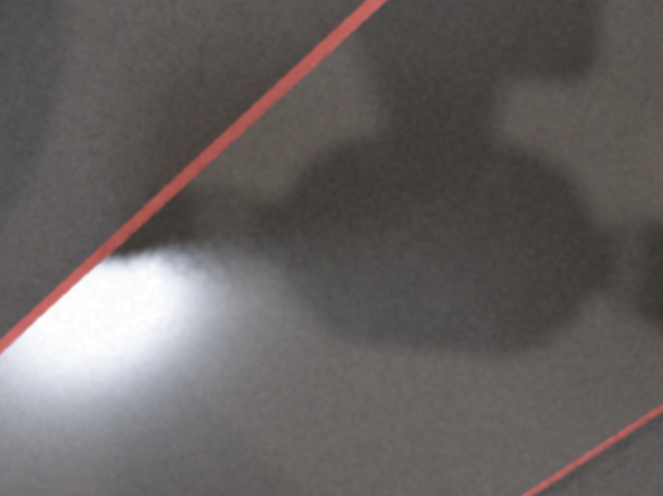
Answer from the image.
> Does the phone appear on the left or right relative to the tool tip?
Relative to my fingers, the phone is on my right.
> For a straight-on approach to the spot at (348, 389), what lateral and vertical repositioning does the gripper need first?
To center the spot at (348, 389) on the tool axis, the gripper moves 0.1 inches right and 0.8 inches down.
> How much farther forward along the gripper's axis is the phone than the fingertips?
Looking down the gripper's axis, the fingertips are behind the phone by 0.9 inches.
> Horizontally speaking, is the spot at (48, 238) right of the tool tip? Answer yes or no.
no
